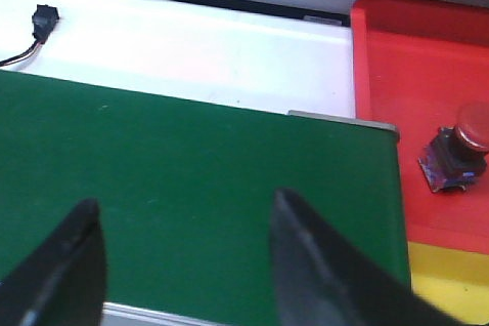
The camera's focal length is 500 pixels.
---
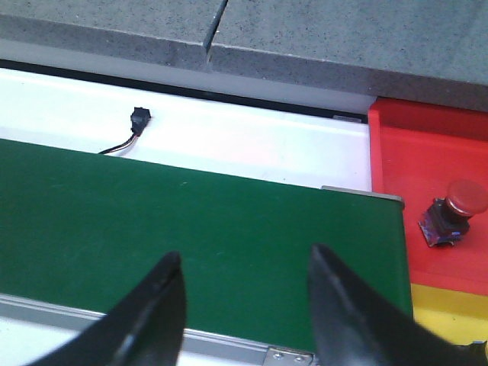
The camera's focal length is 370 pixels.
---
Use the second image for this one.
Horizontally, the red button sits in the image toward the right.
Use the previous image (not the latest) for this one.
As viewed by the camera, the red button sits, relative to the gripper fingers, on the right.
